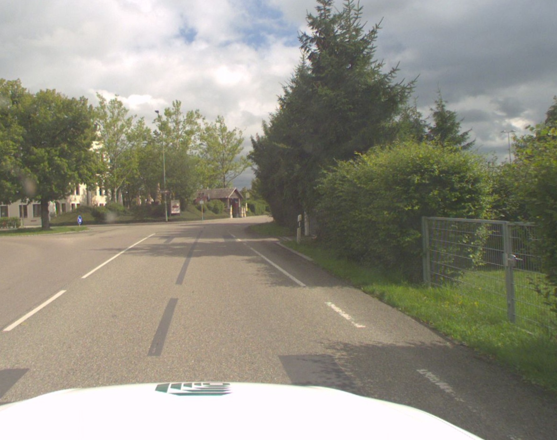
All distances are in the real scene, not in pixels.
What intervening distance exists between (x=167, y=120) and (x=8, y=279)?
4597cm

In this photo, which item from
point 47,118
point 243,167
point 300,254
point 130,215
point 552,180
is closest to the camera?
point 552,180

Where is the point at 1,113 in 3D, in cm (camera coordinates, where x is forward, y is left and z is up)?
(2958, 2004, 763)

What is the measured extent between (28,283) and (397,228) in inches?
297

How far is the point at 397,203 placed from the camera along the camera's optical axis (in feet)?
30.2

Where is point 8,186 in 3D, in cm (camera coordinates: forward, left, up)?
(2708, 1775, 218)

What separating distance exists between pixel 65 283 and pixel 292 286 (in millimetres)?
4559

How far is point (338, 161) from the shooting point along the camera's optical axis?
42.9 feet

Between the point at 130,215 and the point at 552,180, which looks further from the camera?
the point at 130,215

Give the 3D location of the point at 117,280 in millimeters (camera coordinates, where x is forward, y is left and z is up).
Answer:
(9325, 3478, -1274)

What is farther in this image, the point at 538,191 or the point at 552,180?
the point at 538,191

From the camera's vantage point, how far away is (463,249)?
31.1 ft

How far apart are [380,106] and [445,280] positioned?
749cm

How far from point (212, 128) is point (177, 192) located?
21.2 m

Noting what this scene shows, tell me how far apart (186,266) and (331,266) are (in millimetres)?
3504

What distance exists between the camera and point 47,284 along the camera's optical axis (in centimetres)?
860

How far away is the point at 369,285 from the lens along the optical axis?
8.70 m

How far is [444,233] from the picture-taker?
9.26 m

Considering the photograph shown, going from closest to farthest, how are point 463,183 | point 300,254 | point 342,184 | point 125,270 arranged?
point 463,183 → point 125,270 → point 342,184 → point 300,254

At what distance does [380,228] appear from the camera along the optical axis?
990cm

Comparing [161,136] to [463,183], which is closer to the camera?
[463,183]

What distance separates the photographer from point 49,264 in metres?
11.9

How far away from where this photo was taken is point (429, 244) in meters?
9.32
